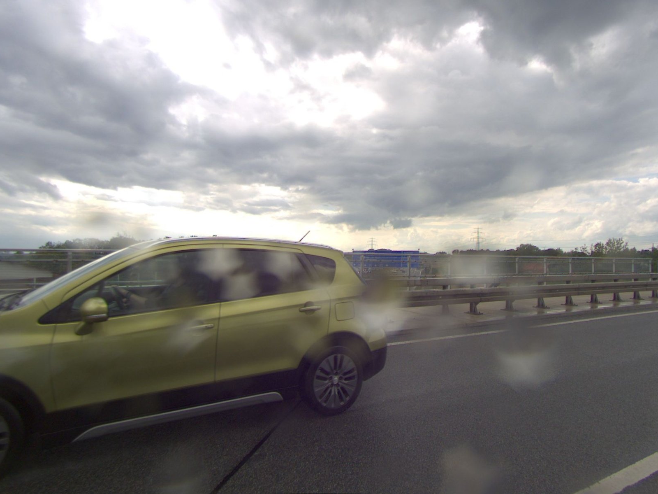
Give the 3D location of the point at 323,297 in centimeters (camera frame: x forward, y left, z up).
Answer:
(368, 6, -44)

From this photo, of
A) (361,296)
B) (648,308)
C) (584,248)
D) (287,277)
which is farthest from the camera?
(584,248)

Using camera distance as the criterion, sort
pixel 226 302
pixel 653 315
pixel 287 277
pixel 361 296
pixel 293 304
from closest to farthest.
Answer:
pixel 226 302, pixel 293 304, pixel 361 296, pixel 287 277, pixel 653 315

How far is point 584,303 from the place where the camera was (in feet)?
35.7

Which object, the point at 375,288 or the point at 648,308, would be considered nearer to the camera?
the point at 375,288

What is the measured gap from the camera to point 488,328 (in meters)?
7.81

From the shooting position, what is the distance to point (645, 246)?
68855 mm

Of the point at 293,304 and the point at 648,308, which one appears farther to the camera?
the point at 648,308

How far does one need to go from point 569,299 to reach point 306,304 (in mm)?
10678

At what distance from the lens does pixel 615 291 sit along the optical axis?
1458 centimetres

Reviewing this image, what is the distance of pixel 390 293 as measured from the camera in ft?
13.2

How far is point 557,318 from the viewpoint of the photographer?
9.02m

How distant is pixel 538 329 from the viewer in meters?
7.78

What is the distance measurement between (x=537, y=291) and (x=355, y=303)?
8.36 meters

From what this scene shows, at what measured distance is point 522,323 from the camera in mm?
8420

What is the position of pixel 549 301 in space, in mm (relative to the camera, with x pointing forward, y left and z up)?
(11197, -6057, -1459)

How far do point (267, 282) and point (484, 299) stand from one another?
30.7ft

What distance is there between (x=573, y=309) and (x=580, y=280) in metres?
1.52

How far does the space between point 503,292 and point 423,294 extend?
6.31 metres

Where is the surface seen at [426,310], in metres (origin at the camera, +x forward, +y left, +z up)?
(4.22, -1.01, -0.63)

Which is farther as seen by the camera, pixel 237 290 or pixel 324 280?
pixel 324 280

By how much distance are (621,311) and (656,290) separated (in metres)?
6.64

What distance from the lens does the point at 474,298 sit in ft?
30.3
